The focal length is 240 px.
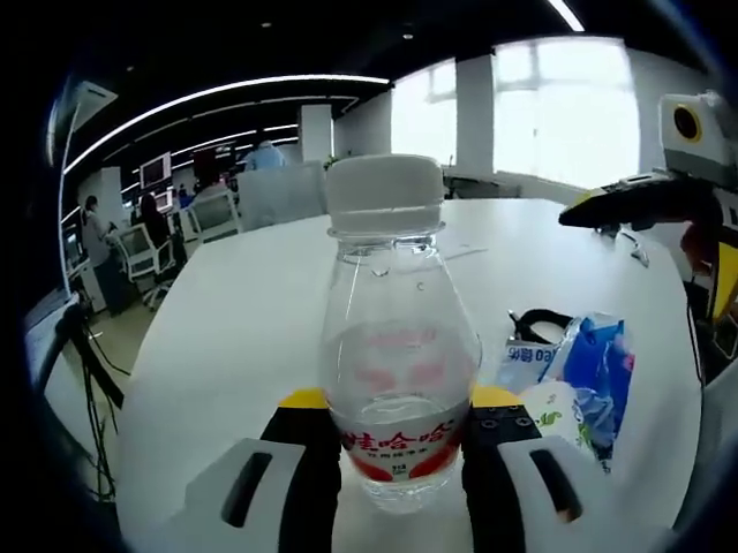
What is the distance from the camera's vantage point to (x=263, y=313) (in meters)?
0.329

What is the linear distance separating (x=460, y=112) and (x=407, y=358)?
3.466m

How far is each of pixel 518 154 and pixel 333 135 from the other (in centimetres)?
508.4

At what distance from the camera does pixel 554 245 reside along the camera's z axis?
0.591 meters

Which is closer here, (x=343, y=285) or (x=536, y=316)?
(x=343, y=285)

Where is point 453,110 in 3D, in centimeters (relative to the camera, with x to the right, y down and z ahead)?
(84.3, -239.5, 267.7)

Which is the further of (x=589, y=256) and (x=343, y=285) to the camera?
(x=589, y=256)

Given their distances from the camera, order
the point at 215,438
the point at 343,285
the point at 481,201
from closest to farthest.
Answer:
the point at 343,285 → the point at 215,438 → the point at 481,201

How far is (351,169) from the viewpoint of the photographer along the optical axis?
2.05 inches

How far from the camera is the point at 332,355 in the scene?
0.065 m

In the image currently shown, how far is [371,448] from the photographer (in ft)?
0.221

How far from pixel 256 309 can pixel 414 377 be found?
1.159 ft

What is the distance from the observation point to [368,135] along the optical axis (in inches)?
176.55

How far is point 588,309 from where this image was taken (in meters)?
0.313

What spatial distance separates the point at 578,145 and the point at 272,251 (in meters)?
2.595

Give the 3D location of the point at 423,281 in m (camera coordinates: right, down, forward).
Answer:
(0.008, 0.000, 0.061)

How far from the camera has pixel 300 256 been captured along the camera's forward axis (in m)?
0.529

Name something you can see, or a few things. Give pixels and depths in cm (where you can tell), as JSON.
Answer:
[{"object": "clear plastic bottle", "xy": [396, 380]}, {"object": "white paper cup", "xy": [551, 413], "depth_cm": 10.9}, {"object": "white round worktop", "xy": [231, 334], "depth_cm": 28.2}, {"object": "dark looped cable", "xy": [536, 317]}]
